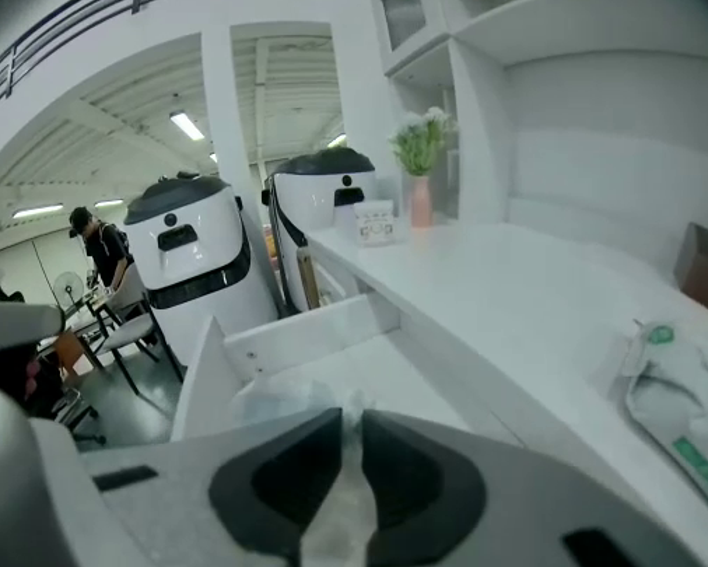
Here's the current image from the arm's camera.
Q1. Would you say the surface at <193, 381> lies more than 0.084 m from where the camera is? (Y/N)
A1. Y

